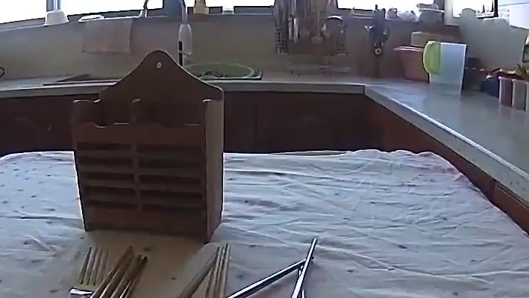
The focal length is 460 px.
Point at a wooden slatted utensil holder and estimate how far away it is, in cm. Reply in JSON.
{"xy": [151, 138], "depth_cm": 43.8}
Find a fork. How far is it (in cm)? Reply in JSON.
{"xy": [92, 269], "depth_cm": 39.0}
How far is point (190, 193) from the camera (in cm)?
44.8
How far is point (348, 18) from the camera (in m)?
1.800
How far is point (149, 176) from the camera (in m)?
0.451
